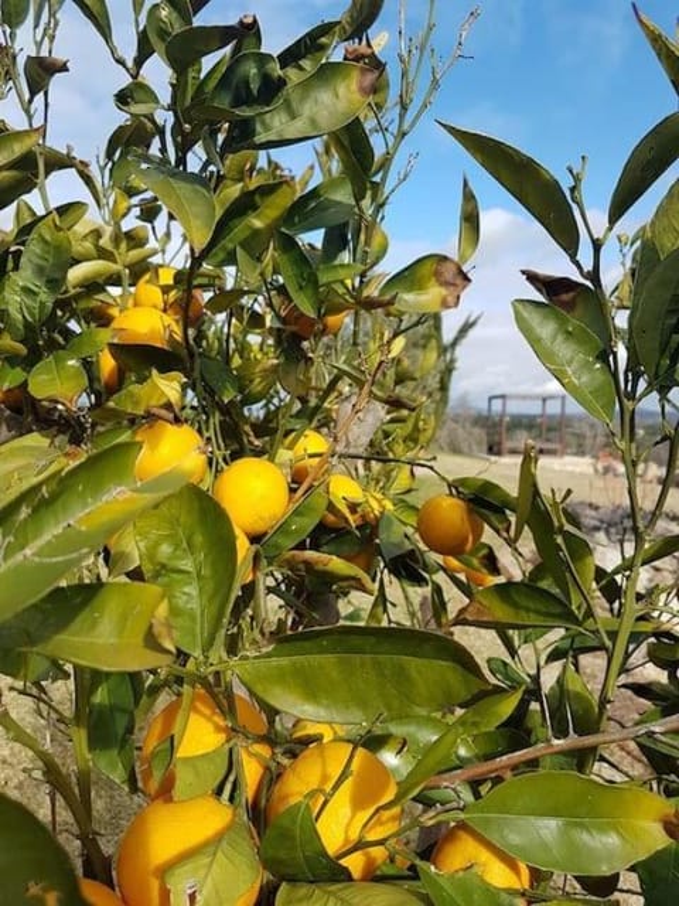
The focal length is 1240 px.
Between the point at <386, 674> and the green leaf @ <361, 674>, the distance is 0.012 meters.
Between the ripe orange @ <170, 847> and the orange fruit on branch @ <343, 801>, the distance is 0.089 meters.
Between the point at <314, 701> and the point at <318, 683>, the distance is 0.009 meters.
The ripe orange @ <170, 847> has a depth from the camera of 0.579 meters.
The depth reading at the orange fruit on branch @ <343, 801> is 0.616 meters.
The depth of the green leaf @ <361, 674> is 0.597 meters.
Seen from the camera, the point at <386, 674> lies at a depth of 0.596 meters.
